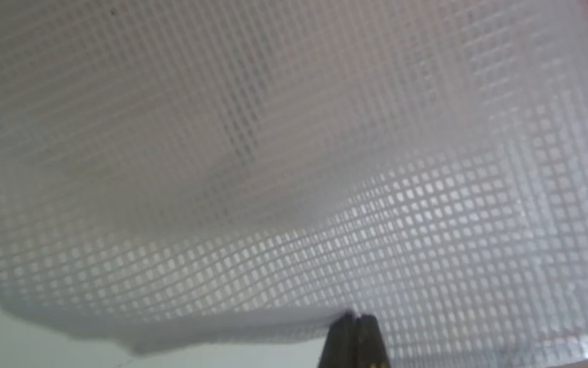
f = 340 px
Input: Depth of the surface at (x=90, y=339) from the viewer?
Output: about 14.1 centimetres
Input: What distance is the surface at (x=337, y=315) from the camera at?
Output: about 12.1 centimetres
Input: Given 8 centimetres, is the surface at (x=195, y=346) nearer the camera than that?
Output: no
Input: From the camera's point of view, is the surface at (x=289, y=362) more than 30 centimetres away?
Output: no
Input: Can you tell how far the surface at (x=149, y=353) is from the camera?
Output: about 14.6 centimetres
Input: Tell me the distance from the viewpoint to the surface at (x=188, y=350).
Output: about 14.7 centimetres
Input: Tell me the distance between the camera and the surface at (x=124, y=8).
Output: about 9.2 centimetres
